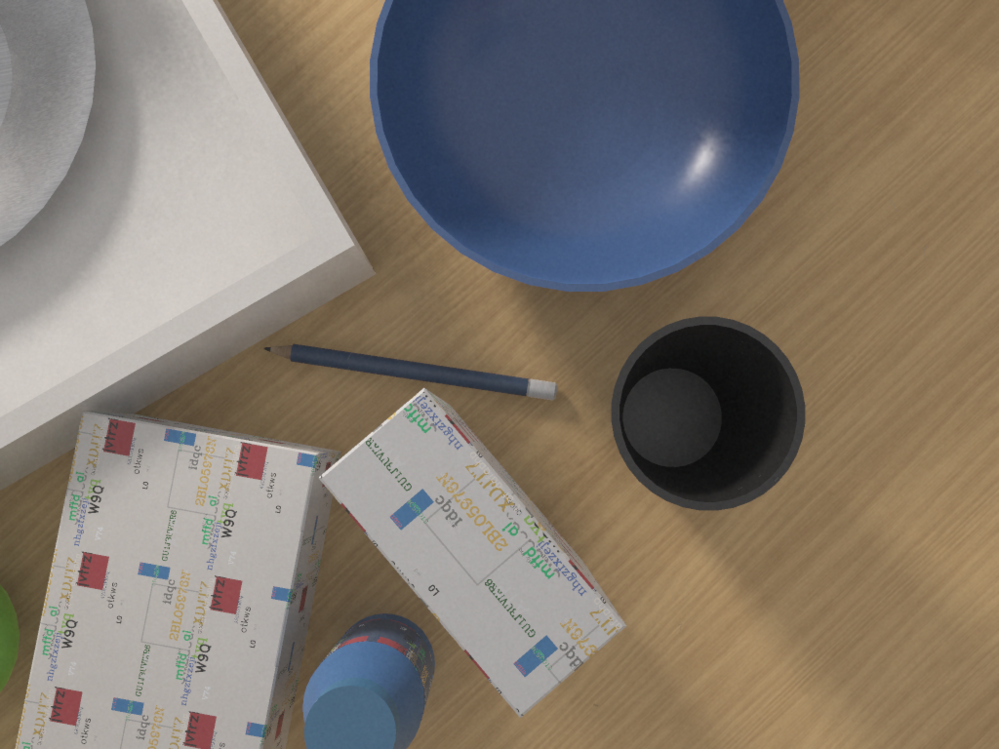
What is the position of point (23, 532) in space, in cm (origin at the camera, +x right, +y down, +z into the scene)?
(-20.3, 6.8, 49.4)

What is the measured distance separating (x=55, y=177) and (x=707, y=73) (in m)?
0.278

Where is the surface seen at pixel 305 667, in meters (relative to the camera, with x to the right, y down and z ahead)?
(-0.082, 0.124, 0.491)

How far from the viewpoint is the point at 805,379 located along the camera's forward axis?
0.498m

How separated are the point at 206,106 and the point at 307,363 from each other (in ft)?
0.395

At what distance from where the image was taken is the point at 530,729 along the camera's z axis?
1.606 feet

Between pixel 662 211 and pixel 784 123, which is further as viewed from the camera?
pixel 662 211

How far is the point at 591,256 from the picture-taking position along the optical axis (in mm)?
482

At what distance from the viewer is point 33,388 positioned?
19.47 inches

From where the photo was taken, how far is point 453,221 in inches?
18.59

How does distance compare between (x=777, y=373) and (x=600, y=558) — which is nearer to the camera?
(x=777, y=373)

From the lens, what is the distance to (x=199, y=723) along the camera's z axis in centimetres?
42.7

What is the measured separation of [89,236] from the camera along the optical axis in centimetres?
49.8

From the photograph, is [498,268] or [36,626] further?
[36,626]

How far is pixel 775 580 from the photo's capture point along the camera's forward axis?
0.493m

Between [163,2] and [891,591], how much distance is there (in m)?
0.404

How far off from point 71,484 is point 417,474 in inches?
6.87
